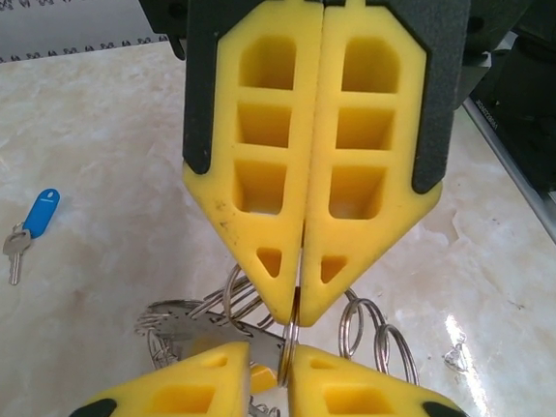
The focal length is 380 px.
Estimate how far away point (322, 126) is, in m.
0.07
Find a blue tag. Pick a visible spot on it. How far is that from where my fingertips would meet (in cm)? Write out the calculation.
Where the fingertips would meet: pixel (269, 362), depth ≈ 9.4 cm
Blue tag: pixel (43, 208), depth ≈ 33.3 cm
Forward = object depth - fingertip depth = 33.3 - 9.4 = 23.9 cm
Right of the fingertips ≈ -19.7 cm
Down from the fingertips ≈ -4.8 cm
Total distance = √(forward² + right² + down²) = √(23.9² + (-19.7)² + (-4.8)²) = 31.3 cm
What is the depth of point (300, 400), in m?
0.07
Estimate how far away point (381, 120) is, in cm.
7.3
